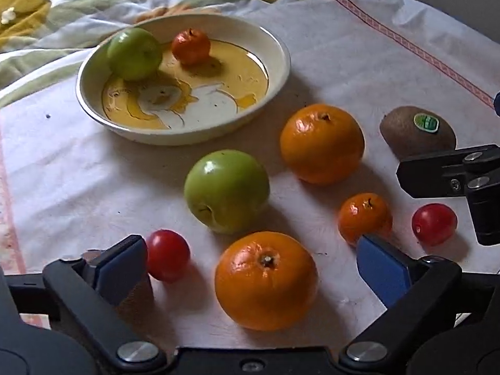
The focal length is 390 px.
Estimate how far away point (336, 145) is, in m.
0.268
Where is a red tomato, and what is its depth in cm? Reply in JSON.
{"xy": [167, 262], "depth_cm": 22.6}
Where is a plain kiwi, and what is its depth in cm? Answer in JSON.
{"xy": [401, 132], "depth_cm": 29.3}
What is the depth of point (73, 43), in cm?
78.5
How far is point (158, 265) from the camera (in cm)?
22.4
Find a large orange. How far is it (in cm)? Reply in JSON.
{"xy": [265, 273], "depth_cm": 19.7}
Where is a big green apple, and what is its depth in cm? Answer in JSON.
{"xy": [228, 186], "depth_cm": 24.0}
